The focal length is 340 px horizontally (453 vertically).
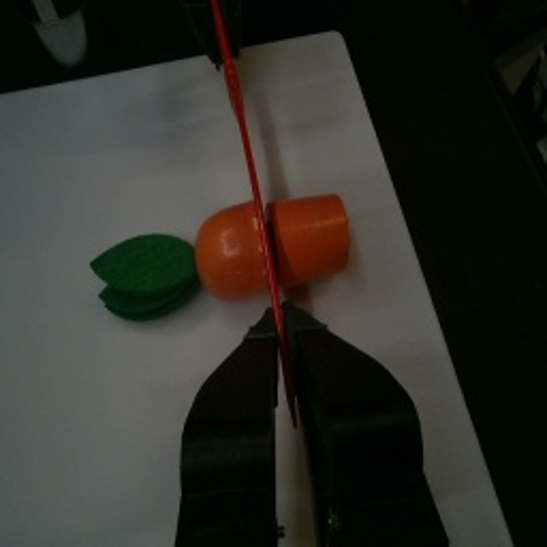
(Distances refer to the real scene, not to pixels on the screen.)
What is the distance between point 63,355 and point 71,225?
6.2 centimetres

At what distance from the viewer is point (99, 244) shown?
8.10 inches

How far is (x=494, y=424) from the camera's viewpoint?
0.590 ft

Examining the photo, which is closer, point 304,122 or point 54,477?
point 54,477

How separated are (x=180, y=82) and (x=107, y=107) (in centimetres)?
5.3

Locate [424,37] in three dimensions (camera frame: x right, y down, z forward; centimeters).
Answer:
(11.9, -14.3, 26.4)

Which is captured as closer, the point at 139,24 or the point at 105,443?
the point at 105,443

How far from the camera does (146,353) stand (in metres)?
0.188

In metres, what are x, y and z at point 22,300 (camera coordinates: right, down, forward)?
(-0.148, 0.011, 0.195)

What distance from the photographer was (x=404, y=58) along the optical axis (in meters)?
0.257

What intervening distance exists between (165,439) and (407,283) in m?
0.153

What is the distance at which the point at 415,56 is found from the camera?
0.846 feet

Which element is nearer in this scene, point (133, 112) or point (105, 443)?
point (105, 443)

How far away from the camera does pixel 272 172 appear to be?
0.716 feet

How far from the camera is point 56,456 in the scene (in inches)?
6.79

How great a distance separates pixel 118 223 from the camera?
210mm

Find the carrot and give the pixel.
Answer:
(274, 242)

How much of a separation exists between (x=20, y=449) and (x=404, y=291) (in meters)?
0.221
